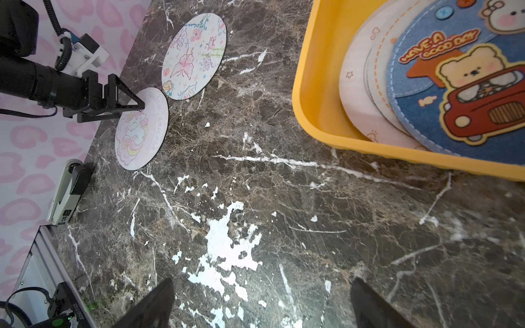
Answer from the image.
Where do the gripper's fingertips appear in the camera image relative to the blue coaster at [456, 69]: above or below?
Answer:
Below
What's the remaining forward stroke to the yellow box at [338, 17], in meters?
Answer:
0.235 meters
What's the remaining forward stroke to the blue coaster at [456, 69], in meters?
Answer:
0.132 meters
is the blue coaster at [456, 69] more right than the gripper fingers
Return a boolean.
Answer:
True
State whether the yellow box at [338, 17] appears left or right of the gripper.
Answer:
Right
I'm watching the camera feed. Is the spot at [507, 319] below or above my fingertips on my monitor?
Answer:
Below
